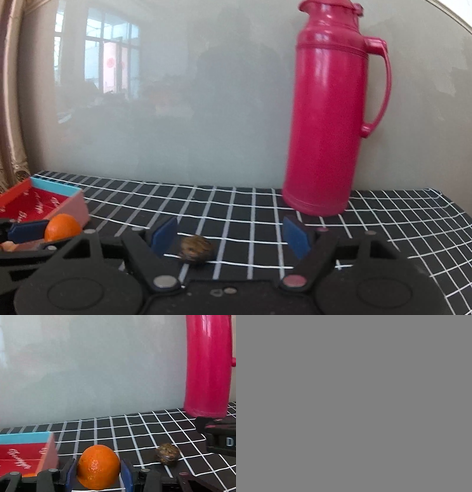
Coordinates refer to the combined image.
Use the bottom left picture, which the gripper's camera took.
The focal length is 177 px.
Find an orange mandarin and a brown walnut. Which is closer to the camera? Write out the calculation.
Orange mandarin: at (98, 470), depth ≈ 13.2 cm
Brown walnut: at (166, 457), depth ≈ 27.2 cm
Comparison: 13.2 < 27.2
Closer to the camera: orange mandarin
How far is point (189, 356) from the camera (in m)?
0.392
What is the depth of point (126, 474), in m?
0.114
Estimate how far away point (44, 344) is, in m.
0.420
